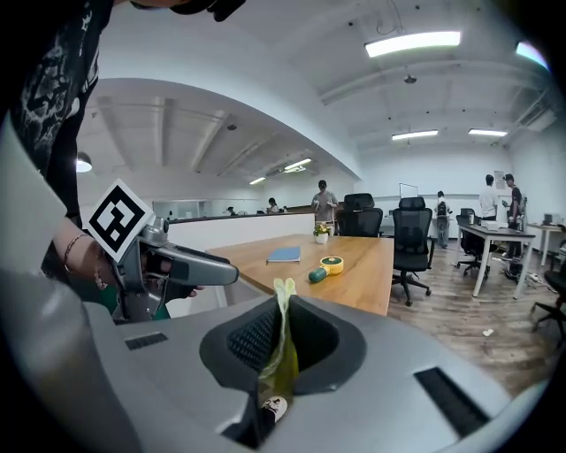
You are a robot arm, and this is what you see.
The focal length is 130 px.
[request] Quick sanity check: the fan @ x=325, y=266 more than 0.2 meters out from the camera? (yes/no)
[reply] Yes
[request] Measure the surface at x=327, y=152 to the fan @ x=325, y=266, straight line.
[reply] 2.71 meters
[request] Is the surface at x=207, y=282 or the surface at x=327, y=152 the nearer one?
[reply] The surface at x=207, y=282
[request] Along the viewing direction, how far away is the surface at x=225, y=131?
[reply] 3.26 meters
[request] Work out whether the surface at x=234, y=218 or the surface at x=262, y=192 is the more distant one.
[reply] The surface at x=262, y=192
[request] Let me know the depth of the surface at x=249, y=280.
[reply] 0.46 meters
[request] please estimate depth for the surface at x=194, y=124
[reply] 2.66 meters
